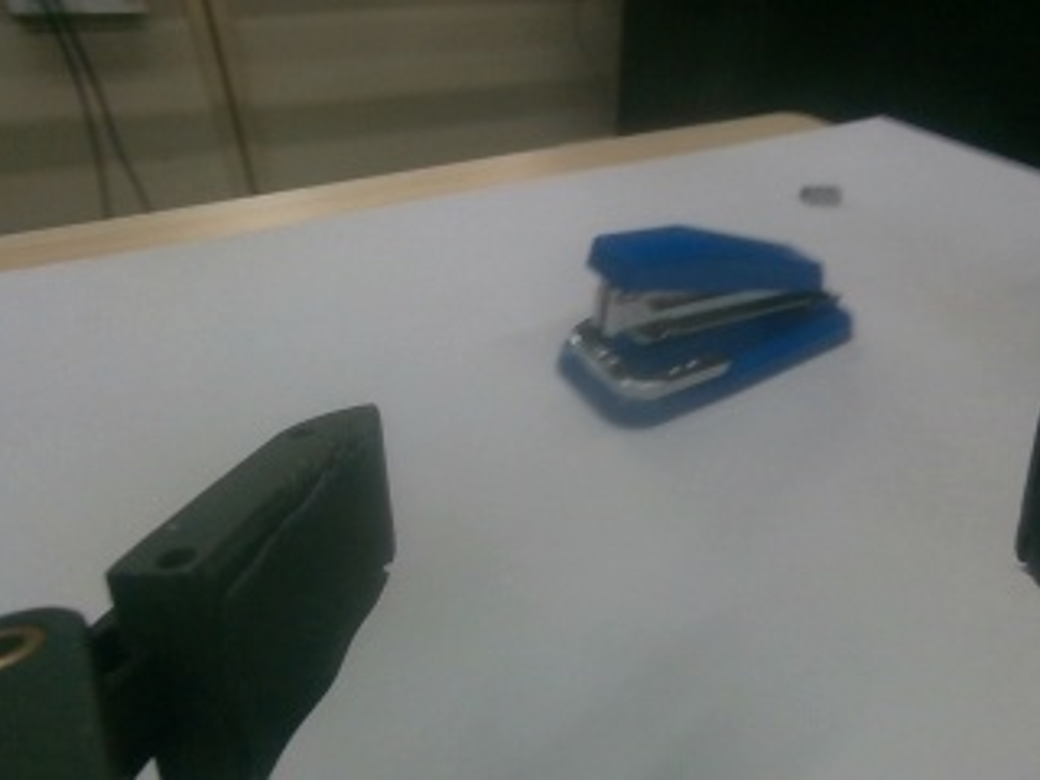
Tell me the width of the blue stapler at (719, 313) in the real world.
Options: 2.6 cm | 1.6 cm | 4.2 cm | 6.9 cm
6.9 cm
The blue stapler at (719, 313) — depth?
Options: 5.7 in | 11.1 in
11.1 in
